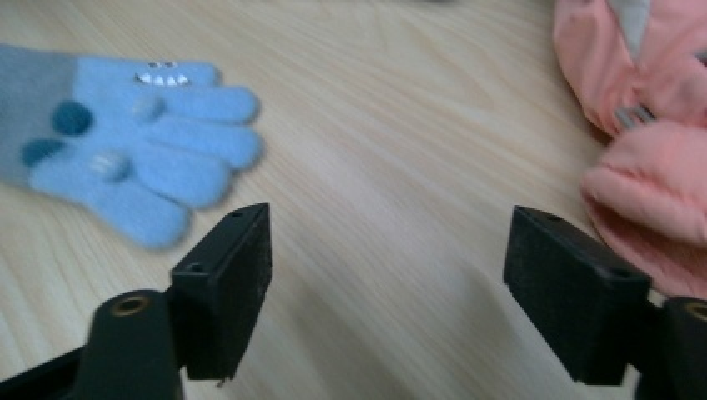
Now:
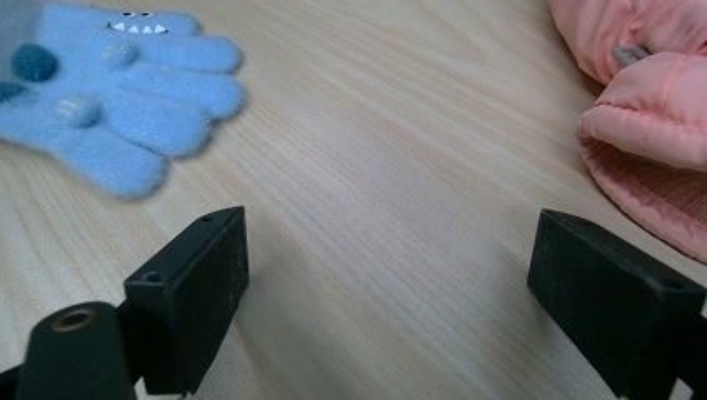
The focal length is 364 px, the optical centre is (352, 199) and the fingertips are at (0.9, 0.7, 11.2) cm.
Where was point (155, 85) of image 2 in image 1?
[180, 138]
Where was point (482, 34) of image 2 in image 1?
[490, 78]
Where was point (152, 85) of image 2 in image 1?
[177, 138]
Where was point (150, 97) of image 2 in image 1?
[176, 150]
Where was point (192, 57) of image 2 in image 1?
[213, 109]
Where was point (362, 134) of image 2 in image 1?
[373, 184]
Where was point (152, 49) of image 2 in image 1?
[177, 101]
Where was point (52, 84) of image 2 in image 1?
[86, 137]
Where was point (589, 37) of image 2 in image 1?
[594, 90]
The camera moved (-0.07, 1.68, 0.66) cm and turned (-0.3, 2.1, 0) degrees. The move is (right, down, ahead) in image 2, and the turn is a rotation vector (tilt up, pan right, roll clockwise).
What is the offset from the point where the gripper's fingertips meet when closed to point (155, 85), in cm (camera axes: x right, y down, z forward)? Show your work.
Match in image 1: (180, 138)
Lens distortion: small
With the camera's turn undone = (180, 138) rotated by (0.3, -2.1, 0) degrees = (163, 135)
Shift in y = 135 − 85 = 50 px
Pixels from centre = 135 − 199 = -64 px
Depth = (focal length × move down − pixels from centre × move ahead) ÷ shift = (364 × 1.68 − (-64) × 0.66) ÷ 50 = (611.52 − (-42.24)) ÷ 50 = 653.76 ÷ 50 = 13.1 cm
Right of the camera = (x − centre x) × depth ÷ focal length = (155 − 352) × 13.1 ÷ 364 = -7.1 cm
Down from the camera = (y − centre y) × depth ÷ focal length = (85 − 199) × 13.1 ÷ 364 = -4.1 cm
Offset = (right, down, depth) − fingertips = (-7.1, -4.1, 13.1) − (0.9, 0.7, 11.2) = (-8.0, -4.8, 1.9) cm
Would the fingertips close on that exact spot? no
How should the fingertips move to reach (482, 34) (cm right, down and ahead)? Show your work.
Match in image 1: (490, 78)
Lens distortion: small
With the camera's turn undone = (490, 78) rotated by (0.3, -2.1, 0) degrees = (475, 77)
Shift in y = 77 − 34 = 43 px
Pixels from centre = 77 − 199 = -122 px
Depth = (focal length × move down − pixels from centre × move ahead) ÷ shift = (364 × 1.68 − (-122) × 0.66) ÷ 43 = (611.52 − (-80.52)) ÷ 43 = 692.04 ÷ 43 = 16.1 cm
Right of the camera = (x − centre x) × depth ÷ focal length = (482 − 352) × 16.1 ÷ 364 = 5.8 cm
Down from the camera = (y − centre y) × depth ÷ focal length = (34 − 199) × 16.1 ÷ 364 = -7.3 cm
Offset = (right, down, depth) − fingertips = (5.8, -7.3, 16.1) − (0.9, 0.7, 11.2) = (4.9, -8.0, 4.9) cm
Would the fingertips close on that exact spot? no
